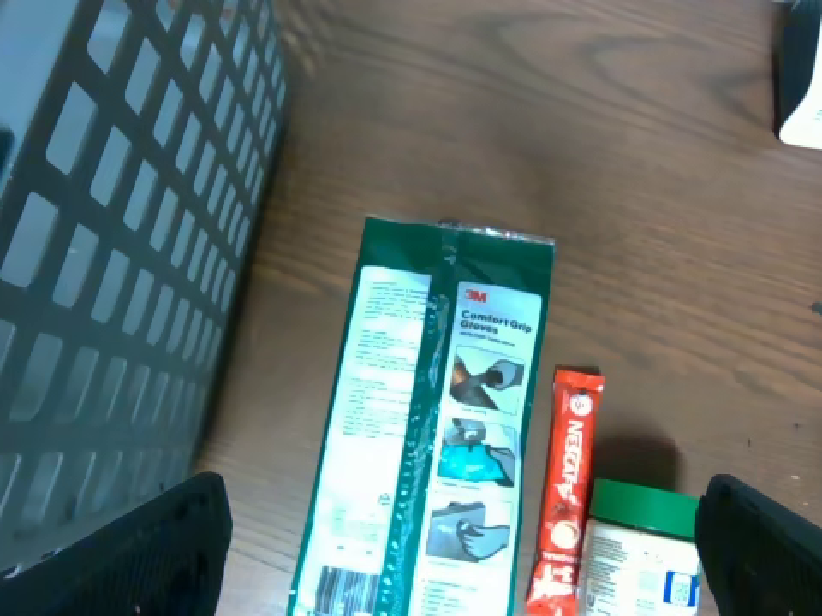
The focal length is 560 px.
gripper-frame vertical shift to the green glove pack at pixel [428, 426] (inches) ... down: 6.1
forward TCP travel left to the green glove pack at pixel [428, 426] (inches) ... 8.6
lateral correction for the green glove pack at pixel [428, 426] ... left
